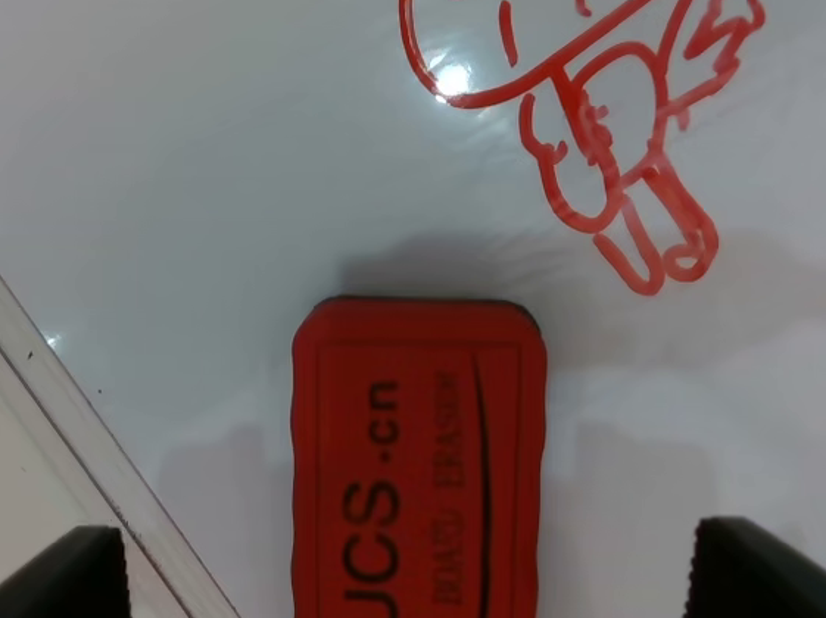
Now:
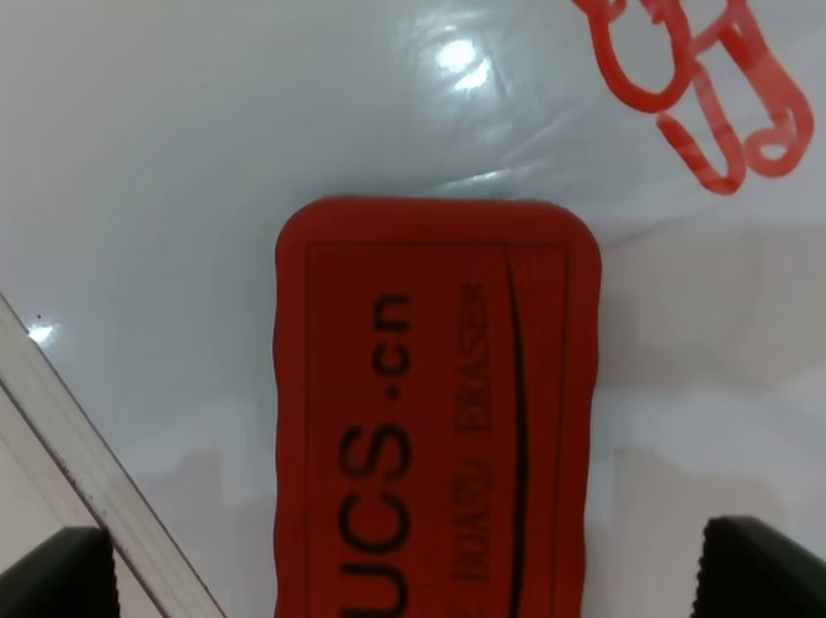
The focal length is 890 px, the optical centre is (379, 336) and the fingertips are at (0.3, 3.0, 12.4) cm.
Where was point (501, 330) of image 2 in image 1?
[469, 409]
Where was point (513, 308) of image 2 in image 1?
[478, 392]
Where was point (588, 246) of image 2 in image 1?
[536, 344]
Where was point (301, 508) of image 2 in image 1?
[312, 547]
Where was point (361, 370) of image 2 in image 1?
[360, 439]
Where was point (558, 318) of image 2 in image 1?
[513, 400]
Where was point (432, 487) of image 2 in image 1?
[417, 530]
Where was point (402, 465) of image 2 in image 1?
[393, 513]
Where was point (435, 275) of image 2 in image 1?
[416, 366]
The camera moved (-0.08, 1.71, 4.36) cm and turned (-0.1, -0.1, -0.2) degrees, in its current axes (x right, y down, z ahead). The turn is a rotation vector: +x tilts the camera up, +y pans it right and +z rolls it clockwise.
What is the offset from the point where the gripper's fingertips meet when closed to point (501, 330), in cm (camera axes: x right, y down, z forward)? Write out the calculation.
Same point in image 1: (469, 409)
Lens distortion: small
Without the rotation = (469, 409) rotated by (0.1, 0.1, 0.2) degrees = (470, 408)
Parallax in y = 408 - 330 = 78 px
Pixels from centre = 408 - 336 = 72 px
Depth = (focal length * move down - pixels from centre * move ahead) / parallax = (890 * 1.71 - 72 * 4.36) / 78 = (1521.9 - 313.92) / 78 = 1207.98 / 78 = 15.5 cm
Right of the camera = (x - centre x) * depth / focal length = (501 - 379) * 15.5 / 890 = 2.1 cm
Down from the camera = (y - centre y) * depth / focal length = (330 - 336) * 15.5 / 890 = -0.1 cm
From the fingertips = (right, down, depth) - fingertips = (2.1, -0.1, 15.5) - (0.3, 3.0, 12.4) = (1.8, -3.1, 3.1) cm
Between the fingers? no
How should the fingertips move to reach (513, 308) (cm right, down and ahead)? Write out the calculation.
Same point in image 1: (478, 392)
Lens distortion: small
Without the rotation = (478, 392) rotated by (0.1, 0.1, 0.2) degrees = (479, 391)
Parallax in y = 391 - 308 = 83 px
Pixels from centre = 391 - 336 = 55 px
Depth = (focal length * move down - pixels from centre * move ahead) / parallax = (890 * 1.71 - 55 * 4.36) / 83 = (1521.9 - 239.8) / 83 = 1282.1 / 83 = 15.4 cm
Right of the camera = (x - centre x) * depth / focal length = (513 - 379) * 15.4 / 890 = 2.3 cm
Down from the camera = (y - centre y) * depth / focal length = (308 - 336) * 15.4 / 890 = -0.5 cm
From the fingertips = (right, down, depth) - fingertips = (2.3, -0.5, 15.4) - (0.3, 3.0, 12.4) = (2.0, -3.5, 3.0) cm
Between the fingers? no
